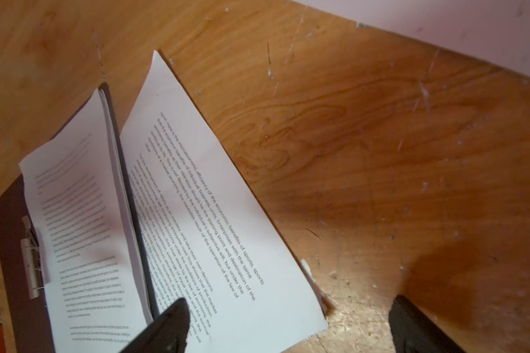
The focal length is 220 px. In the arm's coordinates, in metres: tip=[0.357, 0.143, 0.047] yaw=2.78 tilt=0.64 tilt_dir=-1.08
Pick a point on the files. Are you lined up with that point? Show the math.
Files: at (78, 230)
Going straight down, the gripper lands at: (317, 276)
Error right in the picture ≈ -0.290 m
Error up in the picture ≈ -0.011 m, ignoring height (the point only appears above the landing spot because of the viewpoint)
Picture right, in the arm's axes = (cos(yaw), sin(yaw)) = (cos(2.78), sin(2.78)) = (-0.935, 0.354)
Picture up, in the arm's axes = (-sin(yaw), cos(yaw)) = (-0.354, -0.935)
Move = error right * picture right + error up * picture up = -0.290 * (-0.935, 0.354) + (-0.011) * (-0.354, -0.935) = (0.275, -0.092) m
New position = tip + move = (0.357, 0.143) + (0.275, -0.092) = (0.632, 0.051) m
Distance to move = sqrt(0.275^2 + (-0.092)^2) = 0.290 m
Lined up (within 0.02 m)? 0.290 >= 0.02, so no
